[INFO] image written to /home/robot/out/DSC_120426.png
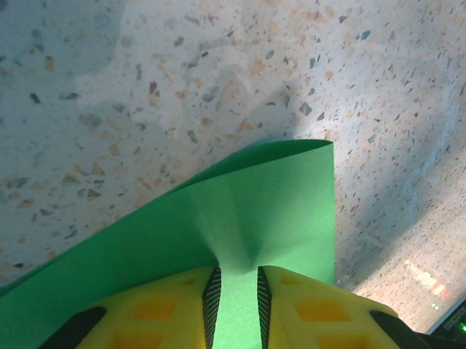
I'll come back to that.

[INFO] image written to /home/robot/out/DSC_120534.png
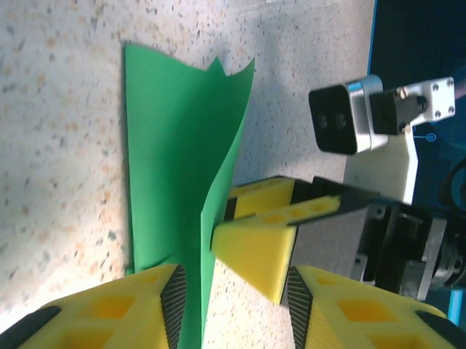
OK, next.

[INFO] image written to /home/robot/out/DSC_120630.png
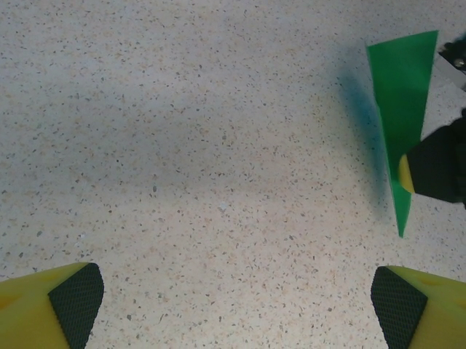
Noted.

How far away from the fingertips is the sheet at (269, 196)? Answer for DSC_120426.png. 3.0 cm
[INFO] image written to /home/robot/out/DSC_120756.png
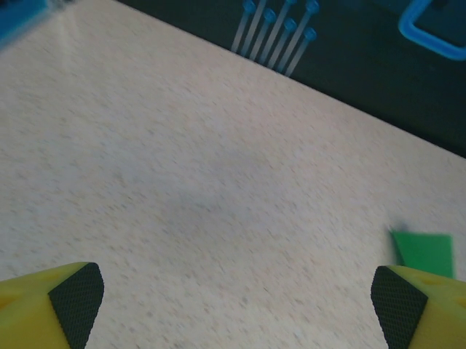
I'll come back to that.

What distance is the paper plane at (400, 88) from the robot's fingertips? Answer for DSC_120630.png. 27.8 cm
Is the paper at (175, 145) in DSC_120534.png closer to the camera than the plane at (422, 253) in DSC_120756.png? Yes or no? yes
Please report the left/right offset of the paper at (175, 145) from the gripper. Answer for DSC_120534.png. left: 3.2 cm
